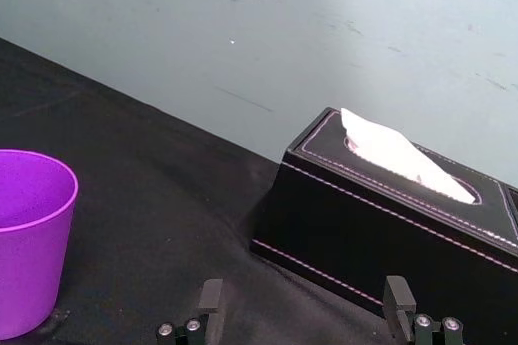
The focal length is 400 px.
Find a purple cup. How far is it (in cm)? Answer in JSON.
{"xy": [11, 239], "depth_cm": 16.0}
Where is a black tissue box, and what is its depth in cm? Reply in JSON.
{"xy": [406, 255], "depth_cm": 26.9}
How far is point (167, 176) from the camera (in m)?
0.365
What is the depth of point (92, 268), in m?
0.254
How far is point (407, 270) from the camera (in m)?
0.274
